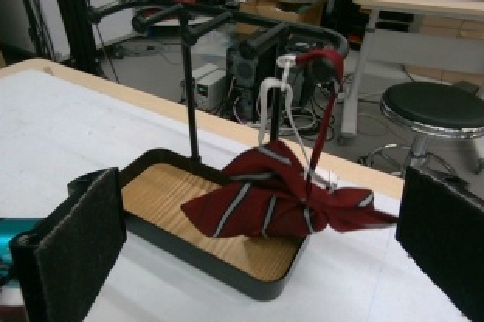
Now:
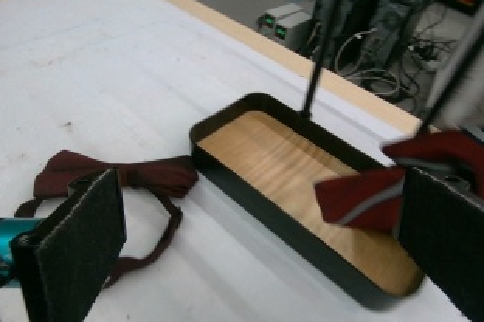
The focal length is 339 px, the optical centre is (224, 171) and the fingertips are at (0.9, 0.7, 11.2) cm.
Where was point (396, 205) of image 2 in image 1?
[246, 209]
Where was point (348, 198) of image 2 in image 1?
[207, 212]
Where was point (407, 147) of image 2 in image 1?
[234, 167]
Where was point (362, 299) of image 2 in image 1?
[253, 294]
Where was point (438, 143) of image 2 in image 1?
[246, 160]
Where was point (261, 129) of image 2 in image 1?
[163, 177]
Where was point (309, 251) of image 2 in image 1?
[208, 267]
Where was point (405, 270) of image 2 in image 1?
[284, 262]
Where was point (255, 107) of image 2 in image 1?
[156, 160]
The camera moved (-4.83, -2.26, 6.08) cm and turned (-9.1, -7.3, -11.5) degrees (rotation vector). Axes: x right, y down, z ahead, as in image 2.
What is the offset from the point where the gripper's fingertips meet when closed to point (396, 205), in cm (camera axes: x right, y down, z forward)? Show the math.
Same point in image 1: (246, 209)
Lens distortion: small
With the camera's turn undone = (246, 209) rotated by (9.1, 7.3, 11.5) degrees = (287, 163)
Parallax in x = 287 - 396 = -109 px
Pixels from centre = 287 - 224 = 63 px
Depth = (focal length * move right - pixels from centre * move ahead) / parallax = (339 * (-4.83) - 63 * 6.08) / (-109) = (-1637.37 - 383.04) / (-109) = -2020.41 / (-109) = 18.5 cm
Right of the camera = (x - centre x) * depth / focal length = (396 - 224) * 18.5 / 339 = 9.4 cm
Down from the camera = (y - centre y) * depth / focal length = (205 - 171) * 18.5 / 339 = 1.9 cm
Offset = (right, down, depth) - fingertips = (9.4, 1.9, 18.5) - (0.9, 0.7, 11.2) = (8.5, 1.2, 7.3) cm
Is that point where the fingertips would close? no
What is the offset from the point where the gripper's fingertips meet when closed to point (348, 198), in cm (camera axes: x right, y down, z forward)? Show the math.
Same point in image 1: (207, 212)
Lens distortion: small
With the camera's turn undone = (207, 212) rotated by (9.1, 7.3, 11.5) degrees = (248, 158)
Parallax in x = 248 - 348 = -100 px
Pixels from centre = 248 - 224 = 24 px
Depth = (focal length * move right - pixels from centre * move ahead) / parallax = (339 * (-4.83) - 24 * 6.08) / (-100) = (-1637.37 - 145.92) / (-100) = -1783.29 / (-100) = 17.8 cm
Right of the camera = (x - centre x) * depth / focal length = (348 - 224) * 17.8 / 339 = 6.5 cm
Down from the camera = (y - centre y) * depth / focal length = (198 - 171) * 17.8 / 339 = 1.4 cm
Offset = (right, down, depth) - fingertips = (6.5, 1.4, 17.8) - (0.9, 0.7, 11.2) = (5.6, 0.7, 6.6) cm
Is that point where the fingertips would close? no
